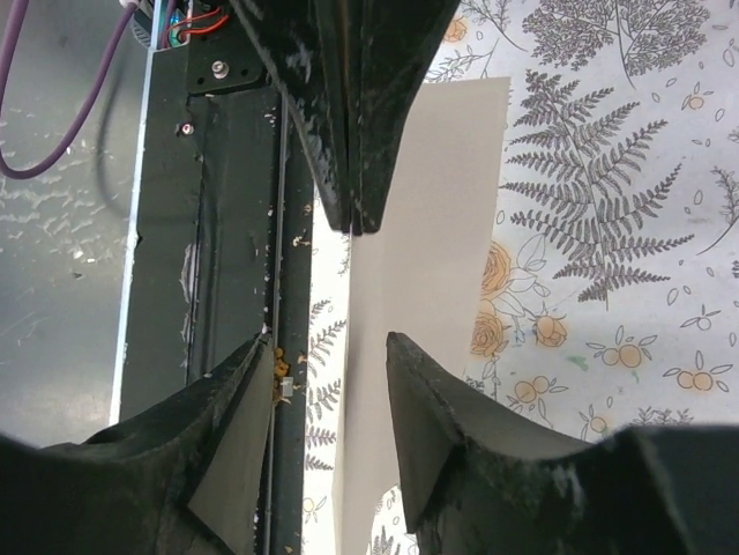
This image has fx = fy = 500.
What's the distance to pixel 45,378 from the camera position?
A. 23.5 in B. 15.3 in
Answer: B
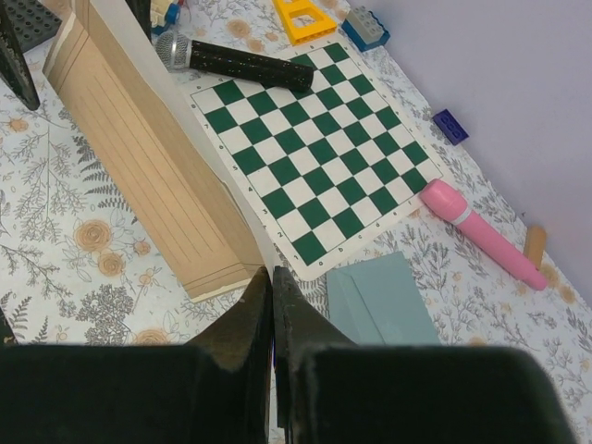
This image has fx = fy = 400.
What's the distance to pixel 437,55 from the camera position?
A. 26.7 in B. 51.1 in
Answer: A
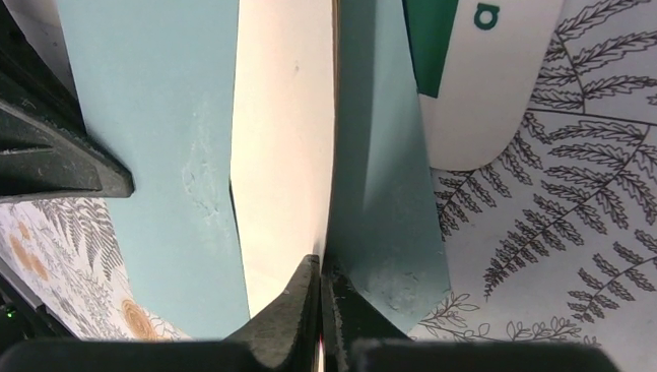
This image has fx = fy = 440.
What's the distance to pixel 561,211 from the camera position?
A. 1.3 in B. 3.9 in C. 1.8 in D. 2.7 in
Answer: B
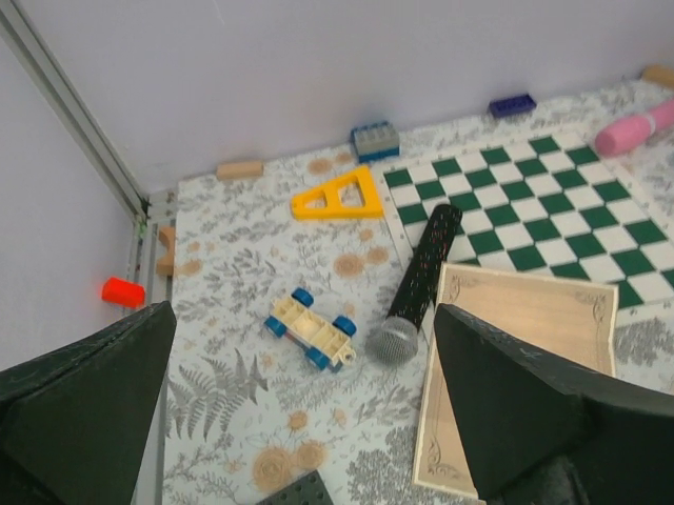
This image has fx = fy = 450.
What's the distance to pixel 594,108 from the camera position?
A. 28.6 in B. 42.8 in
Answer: A
